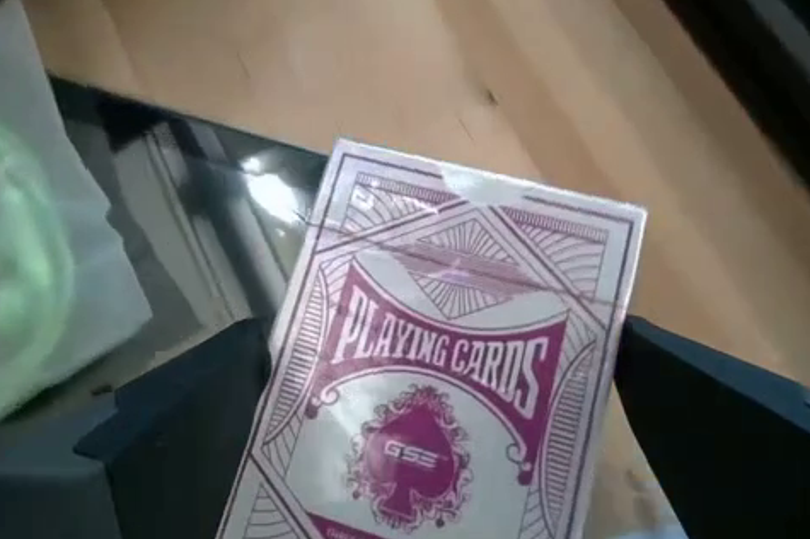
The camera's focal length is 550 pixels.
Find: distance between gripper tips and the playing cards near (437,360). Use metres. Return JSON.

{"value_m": 0.005}

